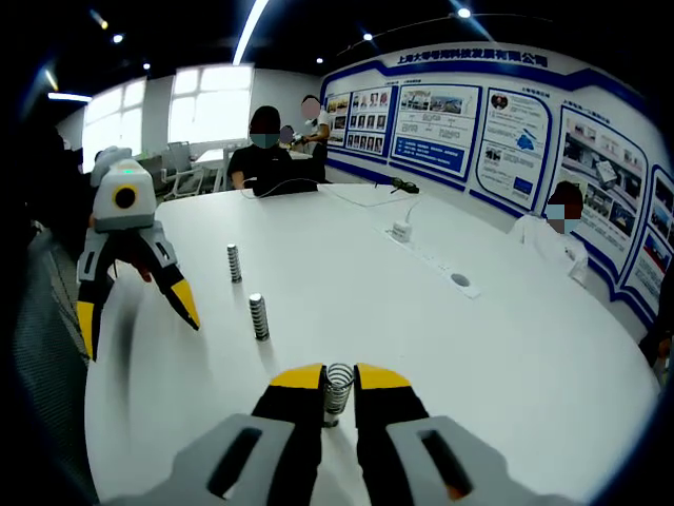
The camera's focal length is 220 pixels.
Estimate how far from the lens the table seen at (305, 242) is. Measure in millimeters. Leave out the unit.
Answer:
415
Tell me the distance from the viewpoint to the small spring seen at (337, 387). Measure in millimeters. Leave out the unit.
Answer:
110
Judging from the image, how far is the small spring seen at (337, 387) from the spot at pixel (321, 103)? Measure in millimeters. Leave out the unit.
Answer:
5142
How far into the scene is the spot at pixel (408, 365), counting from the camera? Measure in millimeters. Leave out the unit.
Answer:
210
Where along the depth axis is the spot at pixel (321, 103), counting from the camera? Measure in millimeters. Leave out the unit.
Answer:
3910
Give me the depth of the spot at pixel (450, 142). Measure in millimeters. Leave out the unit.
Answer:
1869
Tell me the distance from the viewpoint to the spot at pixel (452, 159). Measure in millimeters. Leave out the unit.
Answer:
1919
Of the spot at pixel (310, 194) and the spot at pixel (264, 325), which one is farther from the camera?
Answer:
spot at pixel (310, 194)
